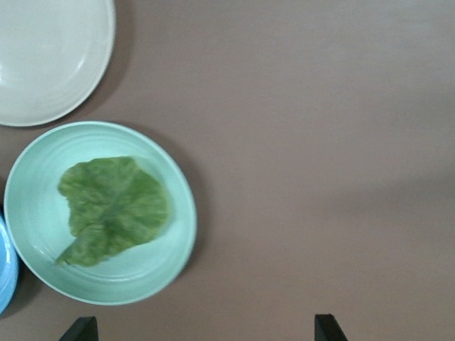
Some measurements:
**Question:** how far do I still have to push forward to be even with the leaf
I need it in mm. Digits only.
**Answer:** 220

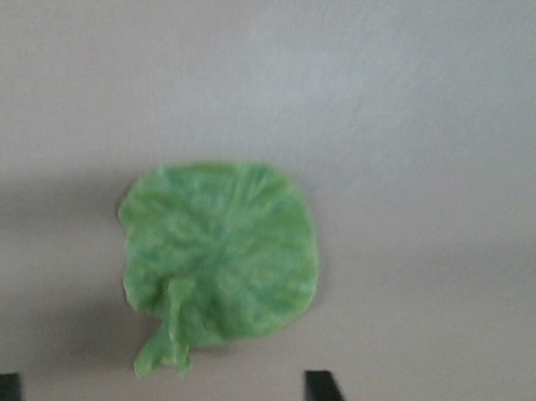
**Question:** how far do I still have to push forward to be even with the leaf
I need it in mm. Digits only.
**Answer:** 153

